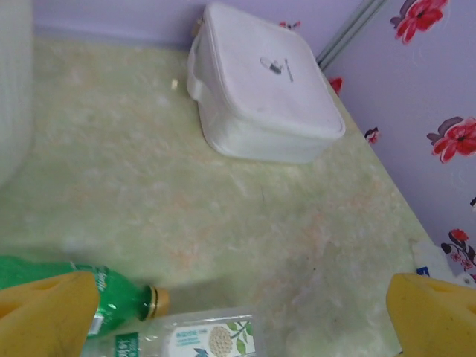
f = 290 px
Going straight from the green bottle seen at <124, 301> to the white box seen at <256, 82> covers 0.331 meters.
The true width of the white box seen at <256, 82> is 0.266 meters.
